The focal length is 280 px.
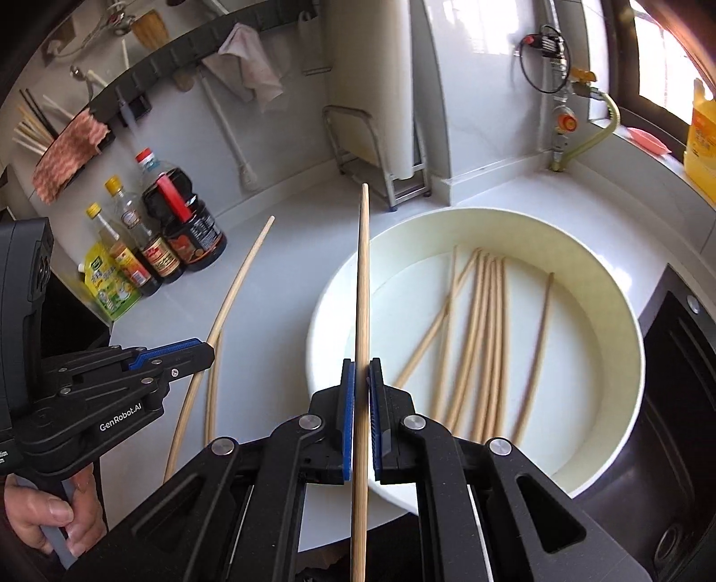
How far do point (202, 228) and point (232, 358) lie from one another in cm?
26.2

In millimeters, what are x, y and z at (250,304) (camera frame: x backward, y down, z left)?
(-377, -2, 158)

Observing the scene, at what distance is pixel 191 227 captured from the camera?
1.337 ft

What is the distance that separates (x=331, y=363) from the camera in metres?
0.237

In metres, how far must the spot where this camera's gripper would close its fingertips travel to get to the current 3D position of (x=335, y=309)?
0.132

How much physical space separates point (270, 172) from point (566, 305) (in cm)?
55.7

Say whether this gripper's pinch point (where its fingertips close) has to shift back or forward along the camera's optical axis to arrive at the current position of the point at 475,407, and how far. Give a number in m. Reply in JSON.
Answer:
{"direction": "forward", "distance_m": 0.073}

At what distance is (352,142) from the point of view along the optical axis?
431 millimetres

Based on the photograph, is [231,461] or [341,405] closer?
[231,461]

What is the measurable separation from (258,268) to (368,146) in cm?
26.2

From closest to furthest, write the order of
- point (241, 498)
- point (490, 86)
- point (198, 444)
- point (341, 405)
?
1. point (241, 498)
2. point (341, 405)
3. point (198, 444)
4. point (490, 86)

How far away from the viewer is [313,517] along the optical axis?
7.63 inches

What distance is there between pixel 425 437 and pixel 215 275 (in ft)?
1.558

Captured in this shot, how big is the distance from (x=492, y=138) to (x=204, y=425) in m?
0.590

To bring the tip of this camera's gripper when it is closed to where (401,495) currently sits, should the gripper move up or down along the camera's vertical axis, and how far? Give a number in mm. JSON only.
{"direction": "down", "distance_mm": 81}

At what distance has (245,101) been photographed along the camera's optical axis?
1.236ft

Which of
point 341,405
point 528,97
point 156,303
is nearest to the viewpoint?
point 341,405

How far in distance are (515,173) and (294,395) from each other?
515 millimetres

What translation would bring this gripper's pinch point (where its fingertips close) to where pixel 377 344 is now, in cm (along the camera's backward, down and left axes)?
(-13.3, 0.1, -1.6)

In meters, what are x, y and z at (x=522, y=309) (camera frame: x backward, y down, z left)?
(-0.245, 0.004, -0.164)

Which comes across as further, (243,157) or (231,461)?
(243,157)

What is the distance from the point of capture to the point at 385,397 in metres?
0.092

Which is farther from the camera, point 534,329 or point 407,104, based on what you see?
point 407,104

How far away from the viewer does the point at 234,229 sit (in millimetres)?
531

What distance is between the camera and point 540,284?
0.835 ft

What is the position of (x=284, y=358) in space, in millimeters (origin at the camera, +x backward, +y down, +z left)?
(-307, 62, 86)

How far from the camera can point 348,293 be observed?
0.271m
